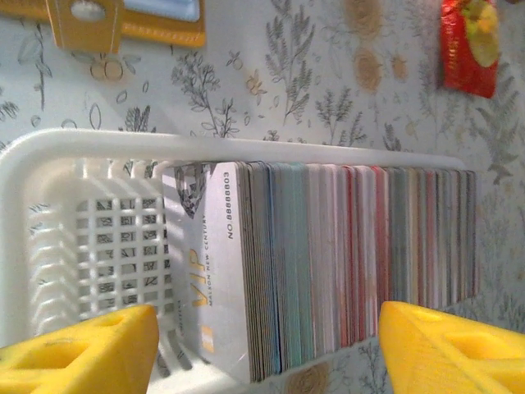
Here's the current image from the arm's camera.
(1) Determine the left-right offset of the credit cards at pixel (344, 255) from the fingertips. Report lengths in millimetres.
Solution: Right 35mm
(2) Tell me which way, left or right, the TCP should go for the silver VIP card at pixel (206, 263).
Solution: Left
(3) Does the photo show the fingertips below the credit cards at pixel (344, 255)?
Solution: Yes
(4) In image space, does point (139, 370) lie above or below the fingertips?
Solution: Below
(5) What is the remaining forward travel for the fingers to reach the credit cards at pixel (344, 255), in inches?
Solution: Roughly 1.9in
